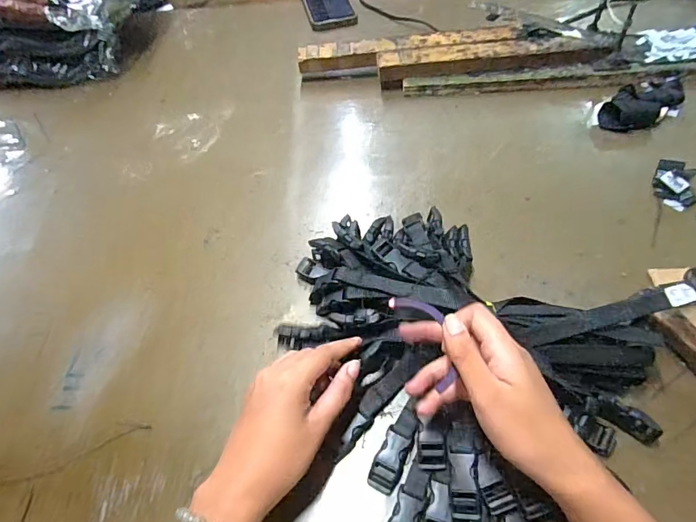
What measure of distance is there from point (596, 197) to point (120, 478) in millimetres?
537

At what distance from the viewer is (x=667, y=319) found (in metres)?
0.373

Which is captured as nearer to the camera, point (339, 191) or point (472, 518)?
point (472, 518)

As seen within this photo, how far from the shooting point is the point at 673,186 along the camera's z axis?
468 millimetres

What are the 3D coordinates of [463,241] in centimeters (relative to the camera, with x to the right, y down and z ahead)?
(11.7, -2.0, 44.0)

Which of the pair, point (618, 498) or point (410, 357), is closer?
point (618, 498)

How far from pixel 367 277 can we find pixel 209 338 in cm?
16.2

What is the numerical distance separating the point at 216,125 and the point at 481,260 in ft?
2.482

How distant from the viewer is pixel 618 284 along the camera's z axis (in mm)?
418

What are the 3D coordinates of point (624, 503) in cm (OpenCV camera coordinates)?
(16.1, 14.1, 25.5)

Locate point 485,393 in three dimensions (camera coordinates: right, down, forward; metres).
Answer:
(0.087, 0.083, 0.278)

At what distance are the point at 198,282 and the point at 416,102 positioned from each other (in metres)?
0.386

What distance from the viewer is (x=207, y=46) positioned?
1.050 m

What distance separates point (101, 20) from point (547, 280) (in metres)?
0.700

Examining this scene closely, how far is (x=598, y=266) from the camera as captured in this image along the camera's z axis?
43.5cm

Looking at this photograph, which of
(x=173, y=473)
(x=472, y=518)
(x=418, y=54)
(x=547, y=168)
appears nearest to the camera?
(x=472, y=518)

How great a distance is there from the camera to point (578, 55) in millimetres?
590

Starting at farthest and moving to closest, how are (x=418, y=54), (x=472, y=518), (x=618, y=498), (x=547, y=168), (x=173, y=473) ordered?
(x=418, y=54)
(x=547, y=168)
(x=173, y=473)
(x=472, y=518)
(x=618, y=498)

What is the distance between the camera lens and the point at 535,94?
607mm

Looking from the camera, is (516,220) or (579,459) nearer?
(579,459)

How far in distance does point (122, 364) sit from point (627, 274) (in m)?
0.492

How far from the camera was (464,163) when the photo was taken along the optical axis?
52.6 cm

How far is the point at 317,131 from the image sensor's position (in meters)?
0.593
